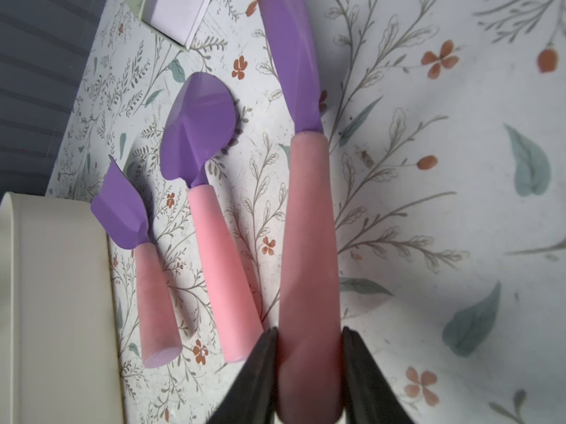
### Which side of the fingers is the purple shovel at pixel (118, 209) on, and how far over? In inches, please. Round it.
8 left

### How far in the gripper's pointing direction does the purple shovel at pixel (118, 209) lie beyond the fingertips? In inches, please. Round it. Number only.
7

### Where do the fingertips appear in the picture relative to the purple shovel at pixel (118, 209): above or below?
below

